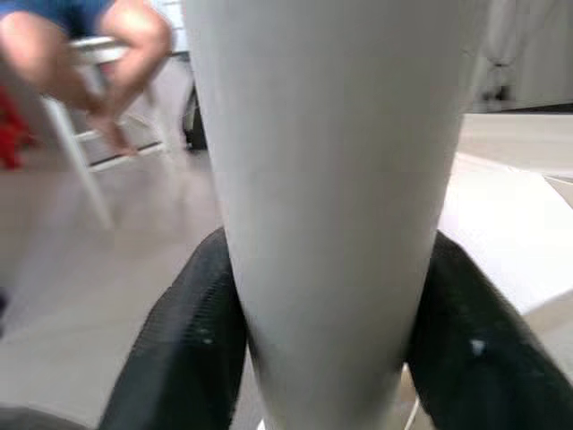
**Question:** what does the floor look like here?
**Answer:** Smooth, pale grey floor

**Question:** which is nearer, the spot at pixel (80, 45) or the leg at (322, 206)
**Answer:** The leg at (322, 206)

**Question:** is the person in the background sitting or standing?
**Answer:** The person is sitting.

**Question:** Who's closer to the camera, the spot at pixel (236, 372) or the spot at pixel (120, 97)?
**Answer:** The spot at pixel (236, 372)

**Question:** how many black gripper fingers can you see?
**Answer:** Two

